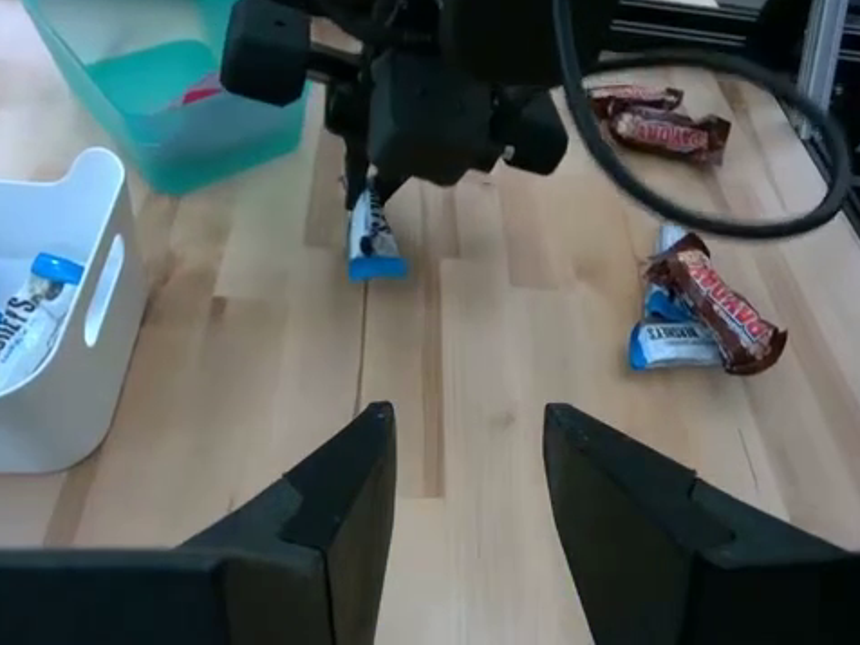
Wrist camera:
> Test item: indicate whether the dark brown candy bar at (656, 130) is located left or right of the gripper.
right
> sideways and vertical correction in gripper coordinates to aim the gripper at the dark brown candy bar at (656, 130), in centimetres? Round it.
17 cm to the right and 4 cm up
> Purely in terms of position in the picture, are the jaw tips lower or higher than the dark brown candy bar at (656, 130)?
lower
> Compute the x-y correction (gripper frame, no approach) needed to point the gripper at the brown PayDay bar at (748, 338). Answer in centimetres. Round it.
17 cm to the right and 6 cm down
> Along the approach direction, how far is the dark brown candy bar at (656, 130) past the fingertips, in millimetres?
378 mm
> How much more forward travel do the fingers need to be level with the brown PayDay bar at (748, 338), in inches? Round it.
8 in
